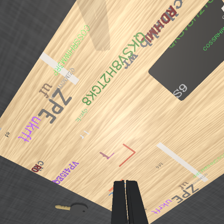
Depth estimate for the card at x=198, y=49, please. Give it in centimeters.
15.9 cm
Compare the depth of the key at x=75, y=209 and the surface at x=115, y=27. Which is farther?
the key at x=75, y=209
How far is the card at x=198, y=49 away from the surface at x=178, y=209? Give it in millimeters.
249 mm
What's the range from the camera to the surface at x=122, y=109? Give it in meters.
0.185 m
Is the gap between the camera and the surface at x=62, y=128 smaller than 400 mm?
yep
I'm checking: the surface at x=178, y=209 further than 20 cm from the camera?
yep
